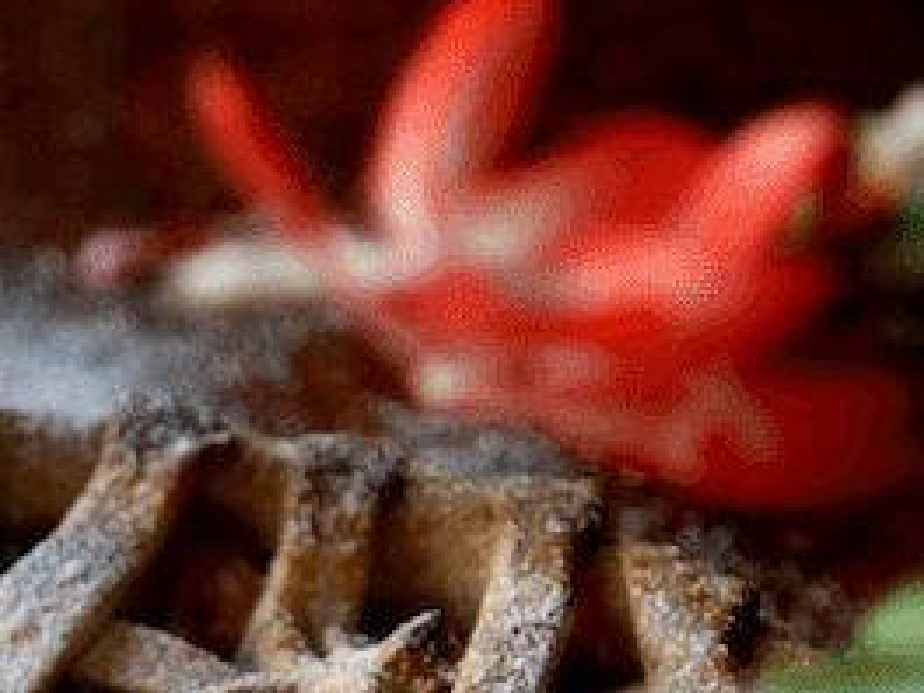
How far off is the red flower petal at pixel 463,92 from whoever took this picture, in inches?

About 20.4in from the camera.

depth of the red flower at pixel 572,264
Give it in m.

Its depth is about 0.505m.

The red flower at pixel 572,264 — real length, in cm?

Probably 7.9cm.

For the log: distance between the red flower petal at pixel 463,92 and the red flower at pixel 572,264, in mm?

I get 26mm.

